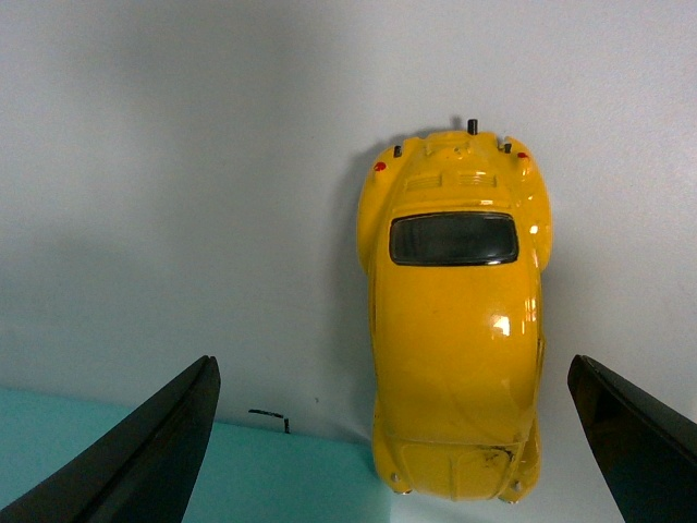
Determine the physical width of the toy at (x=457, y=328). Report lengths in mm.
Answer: 34 millimetres
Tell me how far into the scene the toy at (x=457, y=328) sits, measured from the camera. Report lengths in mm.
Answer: 82 millimetres
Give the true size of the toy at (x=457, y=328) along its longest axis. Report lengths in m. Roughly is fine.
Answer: 0.08 metres
